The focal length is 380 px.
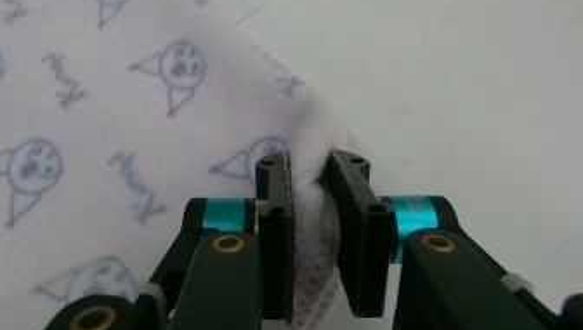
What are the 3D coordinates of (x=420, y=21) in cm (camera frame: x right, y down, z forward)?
(5.1, -5.6, 15.2)

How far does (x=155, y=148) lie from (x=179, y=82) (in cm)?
2.7

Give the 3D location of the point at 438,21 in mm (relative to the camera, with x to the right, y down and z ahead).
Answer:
(57, -56, 152)

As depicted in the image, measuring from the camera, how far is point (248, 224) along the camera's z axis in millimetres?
82

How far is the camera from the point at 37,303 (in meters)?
0.09

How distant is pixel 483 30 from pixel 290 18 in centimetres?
7.5

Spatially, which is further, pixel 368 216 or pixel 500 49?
pixel 500 49

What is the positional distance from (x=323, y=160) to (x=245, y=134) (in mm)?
28

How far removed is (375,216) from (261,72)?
2.66 inches

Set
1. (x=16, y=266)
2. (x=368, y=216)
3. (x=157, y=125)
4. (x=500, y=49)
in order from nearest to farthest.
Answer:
(x=368, y=216)
(x=16, y=266)
(x=157, y=125)
(x=500, y=49)

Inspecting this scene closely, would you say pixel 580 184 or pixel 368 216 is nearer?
pixel 368 216

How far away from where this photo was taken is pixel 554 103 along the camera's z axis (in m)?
0.14

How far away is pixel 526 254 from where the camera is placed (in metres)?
0.12

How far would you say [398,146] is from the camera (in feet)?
0.42

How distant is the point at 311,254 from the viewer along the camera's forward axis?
92 mm

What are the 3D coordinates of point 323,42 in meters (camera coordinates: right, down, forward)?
(0.012, -0.047, 0.147)

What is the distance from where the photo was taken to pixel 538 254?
115mm

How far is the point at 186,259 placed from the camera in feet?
0.24

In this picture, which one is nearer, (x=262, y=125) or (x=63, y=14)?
(x=262, y=125)

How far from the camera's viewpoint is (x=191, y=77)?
0.13 m

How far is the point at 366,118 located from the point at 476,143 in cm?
3.7

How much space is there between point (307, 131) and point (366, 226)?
0.131ft

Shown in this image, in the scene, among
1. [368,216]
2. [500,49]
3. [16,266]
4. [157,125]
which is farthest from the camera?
[500,49]
